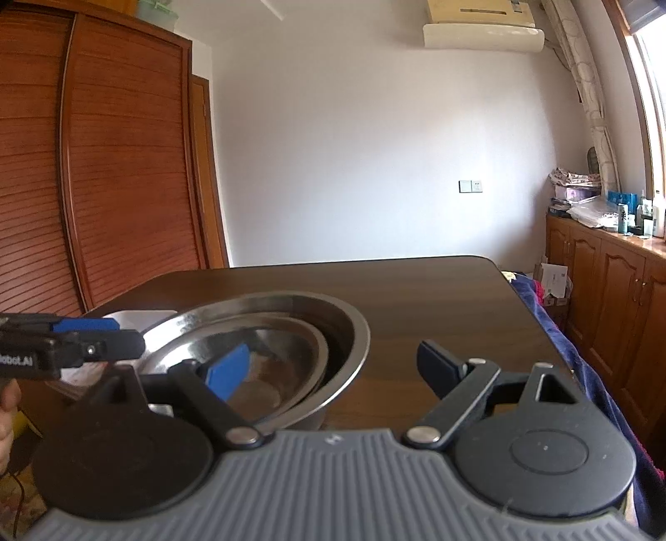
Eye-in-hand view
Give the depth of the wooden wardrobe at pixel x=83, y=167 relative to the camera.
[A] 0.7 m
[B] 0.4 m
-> [A] 0.7 m
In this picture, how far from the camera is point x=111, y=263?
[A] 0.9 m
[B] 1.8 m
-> [A] 0.9 m
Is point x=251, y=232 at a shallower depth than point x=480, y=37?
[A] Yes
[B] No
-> [B] No
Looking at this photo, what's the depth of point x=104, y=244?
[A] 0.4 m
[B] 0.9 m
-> [B] 0.9 m
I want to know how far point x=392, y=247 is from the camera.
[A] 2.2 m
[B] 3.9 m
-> [A] 2.2 m
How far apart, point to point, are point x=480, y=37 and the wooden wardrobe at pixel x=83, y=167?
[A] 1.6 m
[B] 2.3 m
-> [B] 2.3 m
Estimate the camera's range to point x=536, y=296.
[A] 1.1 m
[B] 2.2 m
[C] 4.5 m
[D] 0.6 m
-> [A] 1.1 m
